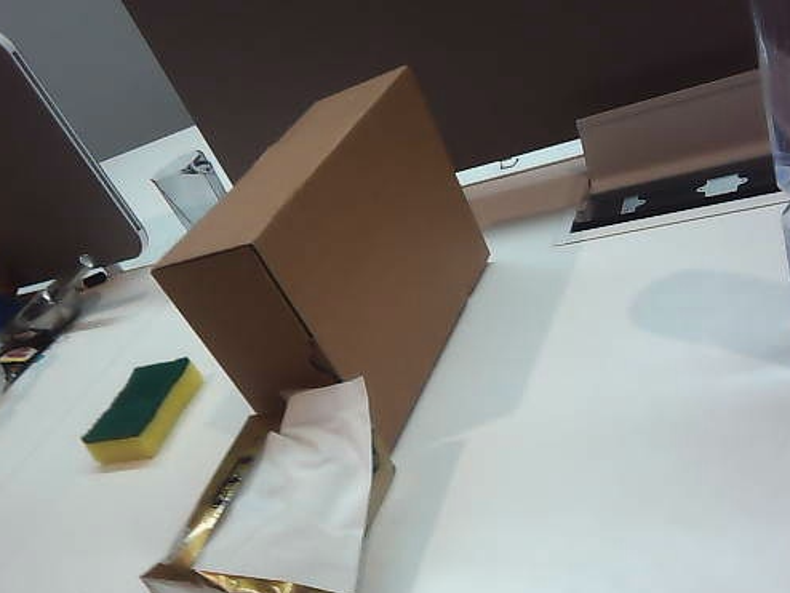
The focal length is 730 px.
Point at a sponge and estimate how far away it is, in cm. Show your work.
Location: (128, 432)
Opposite edges: (105, 462), (187, 358)
Size in the image = sqrt((187 - 105)^2 + (462 - 358)^2) = 132 px
Real size: about 11.9 cm
Depth = focal length * real size / size in the image = 730 * 11.9 / 132 = 65.8 cm
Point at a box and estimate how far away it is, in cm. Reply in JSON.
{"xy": [335, 267], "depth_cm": 45.2}
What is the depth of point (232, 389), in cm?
66.2
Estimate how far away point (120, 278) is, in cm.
107.8
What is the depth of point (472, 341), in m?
0.550
